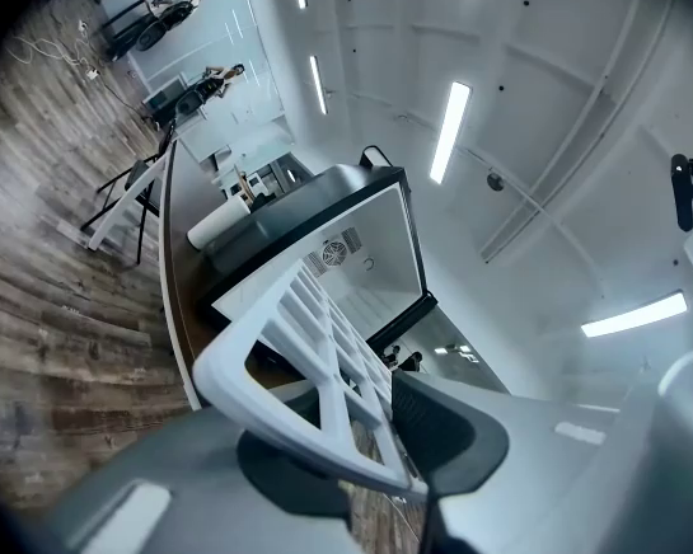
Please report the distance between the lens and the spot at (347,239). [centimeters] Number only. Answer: 59.4
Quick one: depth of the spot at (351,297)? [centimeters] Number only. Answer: 67.8
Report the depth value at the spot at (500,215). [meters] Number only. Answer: 1.968
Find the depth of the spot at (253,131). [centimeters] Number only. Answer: 389.1
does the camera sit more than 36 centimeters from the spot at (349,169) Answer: yes
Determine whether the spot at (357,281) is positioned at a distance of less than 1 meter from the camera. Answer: yes
